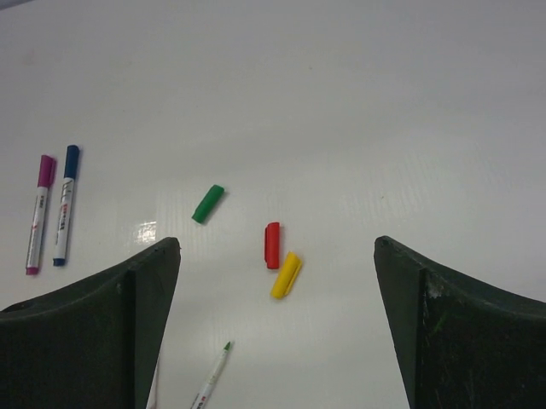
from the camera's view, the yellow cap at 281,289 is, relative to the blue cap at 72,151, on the right.
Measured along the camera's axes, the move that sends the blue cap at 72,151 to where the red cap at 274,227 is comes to 236 millimetres to the right, 85 millimetres down and 81 millimetres back.
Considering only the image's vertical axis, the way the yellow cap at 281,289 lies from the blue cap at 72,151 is down.
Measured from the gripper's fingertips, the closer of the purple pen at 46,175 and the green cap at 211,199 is the green cap.
